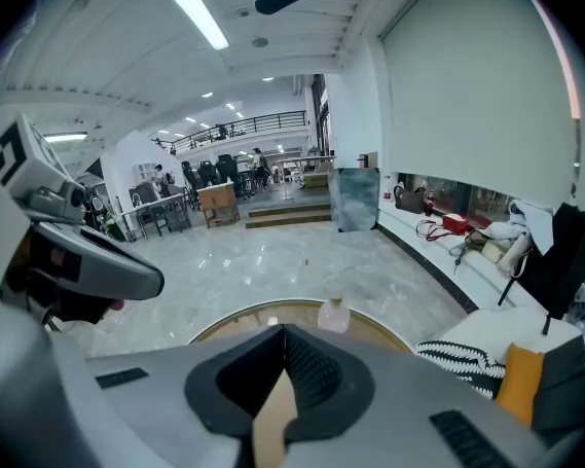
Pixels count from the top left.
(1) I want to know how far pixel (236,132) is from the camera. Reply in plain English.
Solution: Approximately 415 cm.
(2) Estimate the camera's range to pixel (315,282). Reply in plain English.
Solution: About 114 cm.
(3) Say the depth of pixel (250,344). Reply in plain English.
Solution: Looks like 7 cm.
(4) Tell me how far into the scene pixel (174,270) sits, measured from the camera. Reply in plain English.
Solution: 150 cm, roughly.
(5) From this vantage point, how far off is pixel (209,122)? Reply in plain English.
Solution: That's 384 cm.
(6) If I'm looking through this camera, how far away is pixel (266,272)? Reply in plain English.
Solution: About 133 cm from the camera.
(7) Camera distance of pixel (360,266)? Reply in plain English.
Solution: About 126 cm.
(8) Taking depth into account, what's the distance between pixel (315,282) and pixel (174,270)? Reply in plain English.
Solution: Somewhere around 157 cm.
